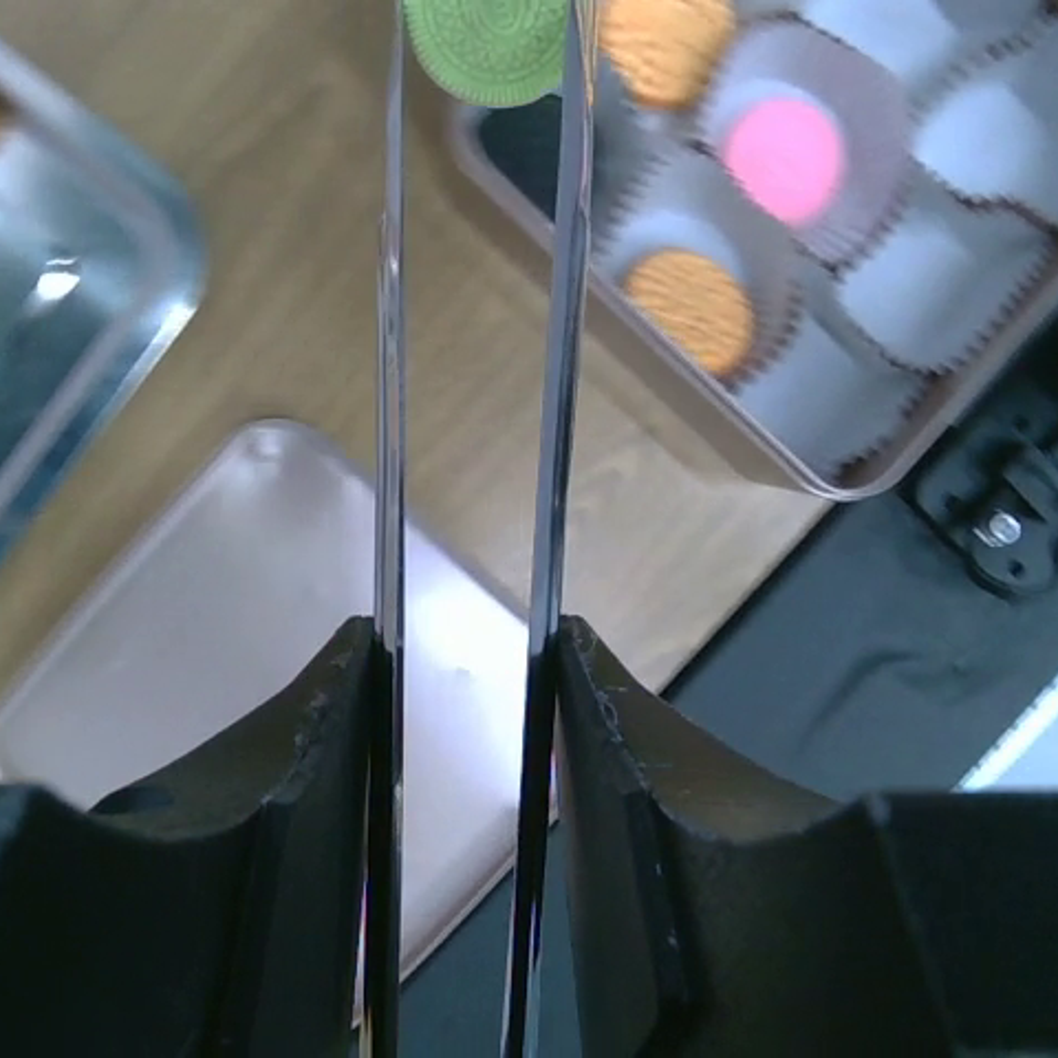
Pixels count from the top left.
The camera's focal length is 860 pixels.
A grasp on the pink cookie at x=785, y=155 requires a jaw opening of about 4 cm.
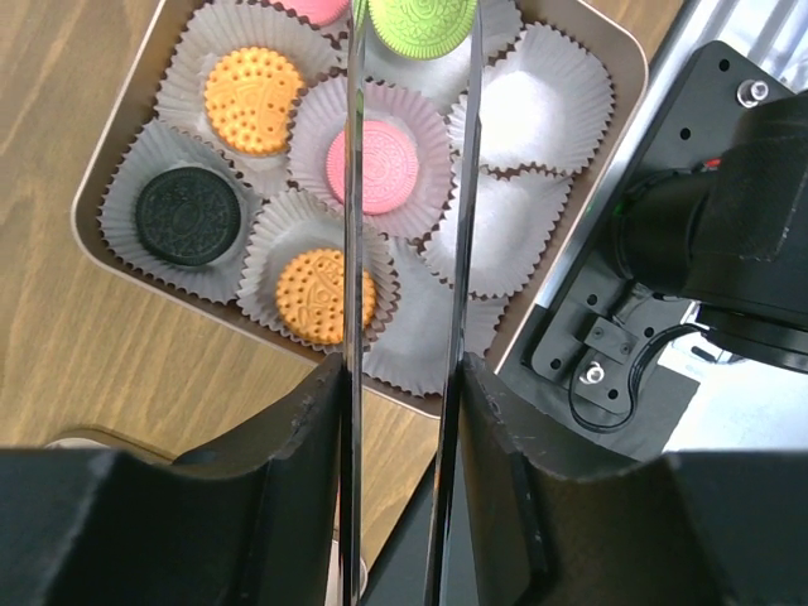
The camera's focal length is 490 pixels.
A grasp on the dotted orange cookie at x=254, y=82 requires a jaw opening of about 4 cm.
